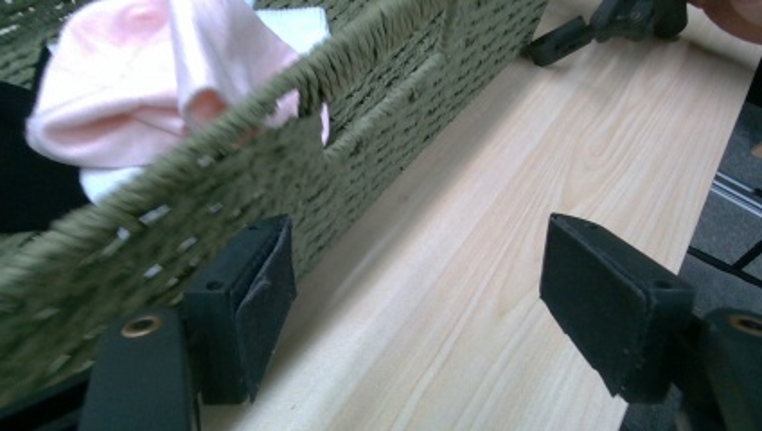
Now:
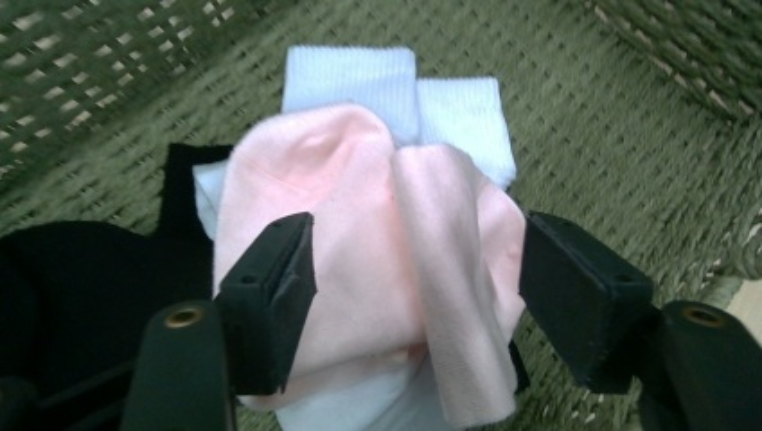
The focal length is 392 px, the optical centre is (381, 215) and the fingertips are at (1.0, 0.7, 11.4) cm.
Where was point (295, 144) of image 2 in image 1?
[125, 14]
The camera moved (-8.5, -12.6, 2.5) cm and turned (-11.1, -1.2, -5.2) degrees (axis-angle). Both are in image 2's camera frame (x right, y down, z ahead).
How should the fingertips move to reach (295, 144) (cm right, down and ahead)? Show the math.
Match in image 1: (125, 14)
Lens distortion: small
Without the rotation = (125, 14) rotated by (11.1, 1.2, 5.2) degrees = (127, -116)
Disparity in y = -116 − 144 = -260 px
Pixels from centre = -116 − 215 = -331 px
Depth = (focal length × move down − pixels from centre × move ahead) / disparity = (392 × (-12.6) − (-331) × 2.5) / (-260) = (-4939.2 − (-827.5)) / (-260) = -4111.7 / (-260) = 15.8 cm
Right of the camera = (x − centre x) × depth / focal length = (295 − 381) × 15.8 / 392 = -3.5 cm
Down from the camera = (y − centre y) × depth / focal length = (144 − 215) × 15.8 / 392 = -2.9 cm
Offset = (right, down, depth) − fingertips = (-3.5, -2.9, 15.8) − (1.0, 0.7, 11.4) = (-4.5, -3.6, 4.4) cm
Between the fingers? no
